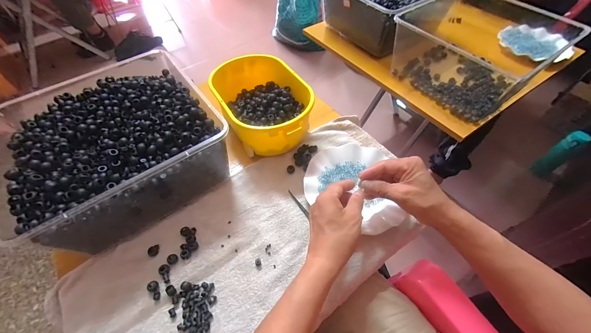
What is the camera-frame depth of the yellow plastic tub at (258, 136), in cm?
53.5
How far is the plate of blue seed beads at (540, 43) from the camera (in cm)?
73.4
